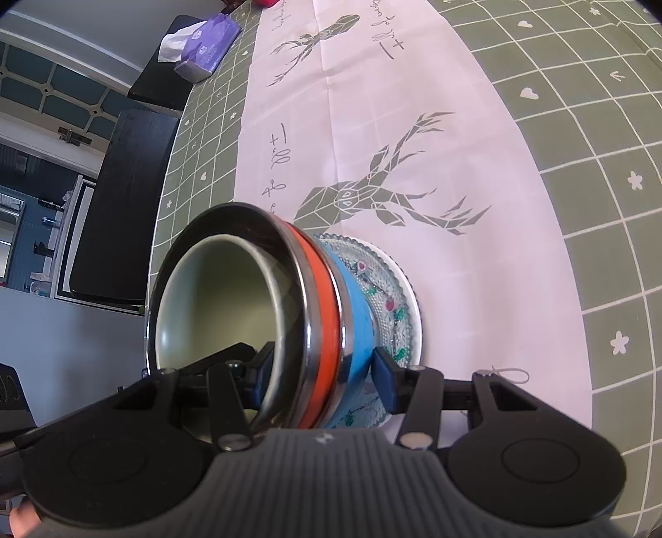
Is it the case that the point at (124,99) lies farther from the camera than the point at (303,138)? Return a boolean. true
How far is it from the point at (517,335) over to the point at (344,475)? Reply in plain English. It comes to 6.0 in.
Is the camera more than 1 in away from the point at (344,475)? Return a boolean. true
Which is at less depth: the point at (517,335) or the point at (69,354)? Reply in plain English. The point at (517,335), by the look of it.
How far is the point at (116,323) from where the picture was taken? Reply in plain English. The point at (116,323) sits about 58.9 in away.
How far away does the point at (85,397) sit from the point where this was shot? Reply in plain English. I'd say 48.0 in.
